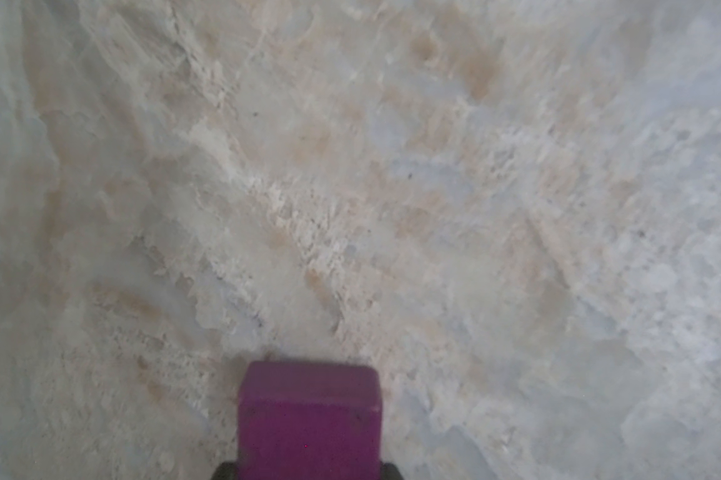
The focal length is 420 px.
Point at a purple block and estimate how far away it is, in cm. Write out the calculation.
Position in the image: (311, 413)
Opposite edges: (239, 479), (378, 479)
Size in the image = 378 - 239 = 139 px
Actual size ≈ 2.7 cm
Distance from the camera = focal length × actual size / size in the image = 420 × 2.7 / 139 = 8.2 cm
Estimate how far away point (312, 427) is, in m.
0.079
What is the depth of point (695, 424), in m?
0.082
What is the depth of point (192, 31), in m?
0.085
